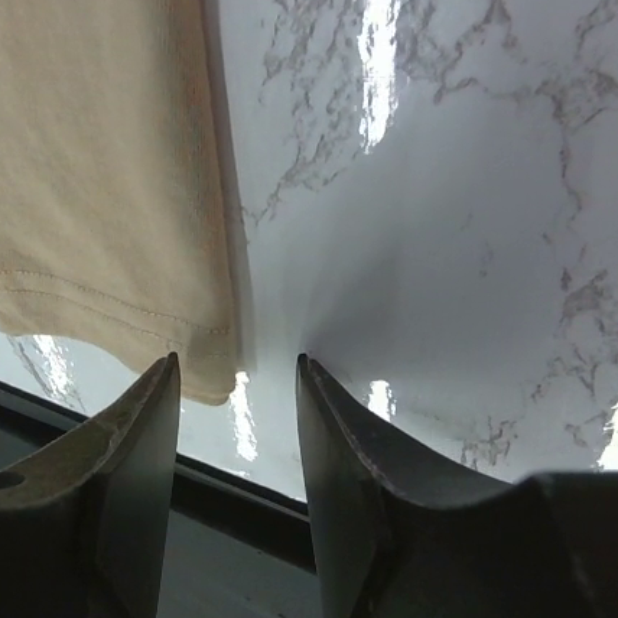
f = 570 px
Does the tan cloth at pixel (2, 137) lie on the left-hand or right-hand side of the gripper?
I'd say left.
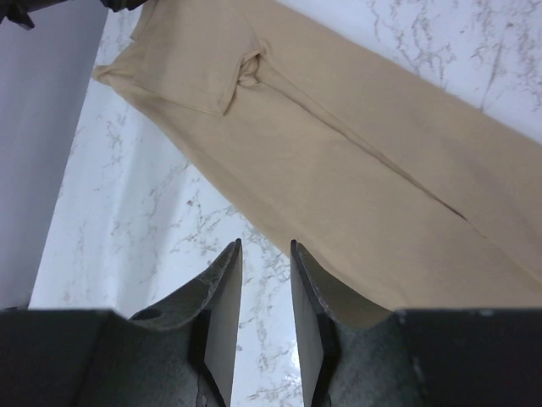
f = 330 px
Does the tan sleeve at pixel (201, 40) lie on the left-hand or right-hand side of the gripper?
I'd say left.
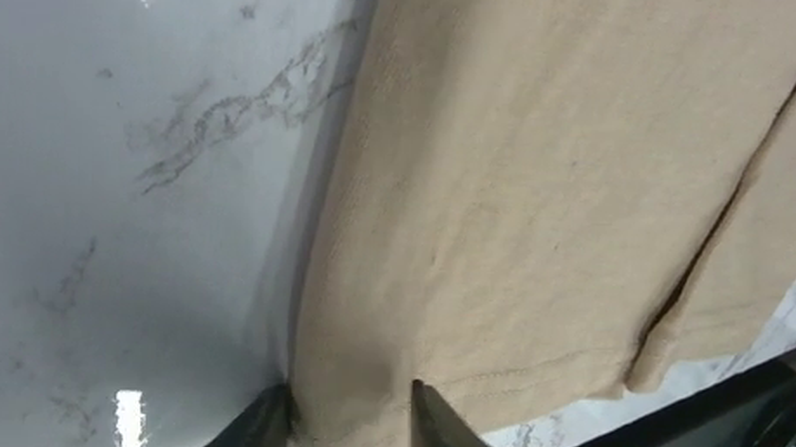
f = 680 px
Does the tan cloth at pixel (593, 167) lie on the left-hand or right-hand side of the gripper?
I'd say right.
